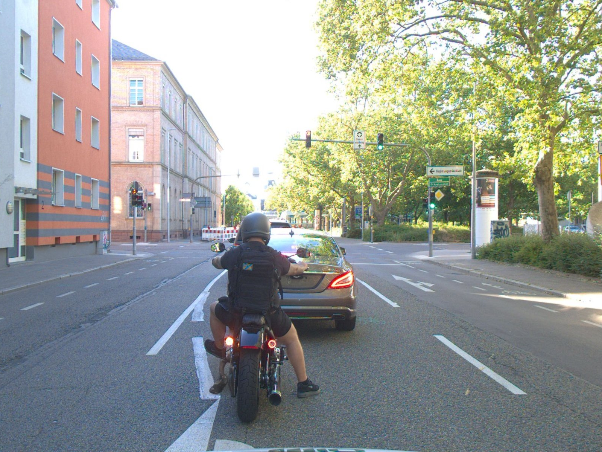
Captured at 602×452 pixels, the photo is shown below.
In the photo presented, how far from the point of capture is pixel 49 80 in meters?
22.6

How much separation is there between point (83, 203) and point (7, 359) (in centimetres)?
2077

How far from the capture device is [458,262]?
24.8 meters

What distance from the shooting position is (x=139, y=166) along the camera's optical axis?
157 ft

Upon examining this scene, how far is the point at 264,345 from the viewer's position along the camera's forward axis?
4462mm

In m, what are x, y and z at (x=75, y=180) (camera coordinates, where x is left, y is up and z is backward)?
(9.60, 1.84, -25.64)

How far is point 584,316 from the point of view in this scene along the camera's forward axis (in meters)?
10.9

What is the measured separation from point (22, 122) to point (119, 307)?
40.5 ft

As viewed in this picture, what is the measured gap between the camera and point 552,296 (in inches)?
560

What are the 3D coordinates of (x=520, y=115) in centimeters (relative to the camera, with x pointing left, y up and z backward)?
(-743, 356, -2074)

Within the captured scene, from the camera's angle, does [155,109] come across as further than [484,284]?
Yes

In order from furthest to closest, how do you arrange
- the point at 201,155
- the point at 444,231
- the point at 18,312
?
1. the point at 201,155
2. the point at 444,231
3. the point at 18,312

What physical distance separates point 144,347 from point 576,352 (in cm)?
540

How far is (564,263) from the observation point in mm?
18922

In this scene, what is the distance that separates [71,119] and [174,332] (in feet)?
62.1

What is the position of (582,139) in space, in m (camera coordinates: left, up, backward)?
(-9.99, 2.92, -21.83)

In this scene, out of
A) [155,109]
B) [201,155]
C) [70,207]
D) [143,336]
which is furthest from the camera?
[201,155]

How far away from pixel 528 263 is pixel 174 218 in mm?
38485

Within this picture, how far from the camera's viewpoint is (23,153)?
2094cm

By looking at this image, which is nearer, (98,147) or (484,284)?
(484,284)

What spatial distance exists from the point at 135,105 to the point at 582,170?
117ft

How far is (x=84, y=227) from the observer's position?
26.7 m

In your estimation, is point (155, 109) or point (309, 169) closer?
point (155, 109)
